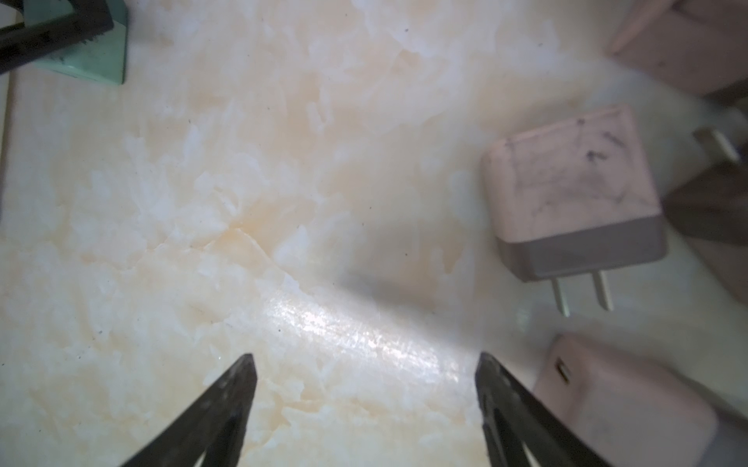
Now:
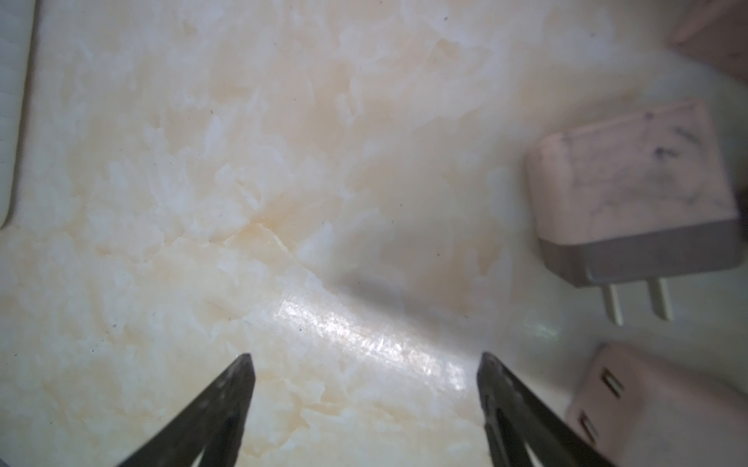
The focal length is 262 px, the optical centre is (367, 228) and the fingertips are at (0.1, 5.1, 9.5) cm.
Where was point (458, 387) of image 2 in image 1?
[428, 380]
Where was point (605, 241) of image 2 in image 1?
[546, 238]
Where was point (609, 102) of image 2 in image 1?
[557, 107]
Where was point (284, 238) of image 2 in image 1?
[261, 242]
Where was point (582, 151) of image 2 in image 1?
[523, 155]
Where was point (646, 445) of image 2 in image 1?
[589, 427]
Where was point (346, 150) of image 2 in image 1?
[317, 156]
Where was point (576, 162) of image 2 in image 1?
[518, 165]
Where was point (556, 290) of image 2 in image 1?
[511, 285]
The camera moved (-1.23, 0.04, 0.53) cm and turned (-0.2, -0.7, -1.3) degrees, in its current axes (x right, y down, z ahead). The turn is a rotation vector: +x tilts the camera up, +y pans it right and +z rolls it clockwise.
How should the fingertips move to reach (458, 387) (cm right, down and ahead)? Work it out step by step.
Same point in image 1: (428, 380)
Lens distortion: small
Without the rotation = (428, 380) rotated by (0.2, 0.7, 1.3) degrees = (428, 381)
Disparity in x = 428 - 458 = -30 px
Pixels from centre = 428 - 367 = 61 px
Depth = (focal length · move right - pixels from centre · move ahead) / disparity = (262 · (-1.23) - 61 · 0.53) / (-30) = (-322.26 - 32.33) / (-30) = -354.59 / (-30) = 11.8 cm
Right of the camera ≈ 4.1 cm
Down from the camera ≈ 6.7 cm
From the fingertips = (right, down, depth) - fingertips = (4.1, 6.7, 11.8) - (0.1, 5.1, 9.5) = (4.0, 1.6, 2.3) cm
Would closing now pinch that exact spot? no
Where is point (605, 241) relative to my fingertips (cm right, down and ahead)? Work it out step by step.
Same point in image 1: (546, 238)
Lens distortion: small
Without the rotation = (546, 238) rotated by (0.2, 0.7, 1.3) degrees = (550, 241)
Disparity in x = 550 - 605 = -55 px
Pixels from centre = 550 - 367 = 183 px
Depth = (focal length · move right - pixels from centre · move ahead) / disparity = (262 · (-1.23) - 183 · 0.53) / (-55) = (-322.26 - 96.99) / (-55) = -419.25 / (-55) = 7.6 cm
Right of the camera = (x - centre x) · depth / focal length = (605 - 367) · 7.6 / 262 = 6.9 cm
Down from the camera = (y - centre y) · depth / focal length = (241 - 228) · 7.6 / 262 = 0.4 cm
From the fingertips = (right, down, depth) - fingertips = (6.9, 0.4, 7.6) - (0.1, 5.1, 9.5) = (6.8, -4.7, -1.9) cm
Would closing now pinch that exact spot? no
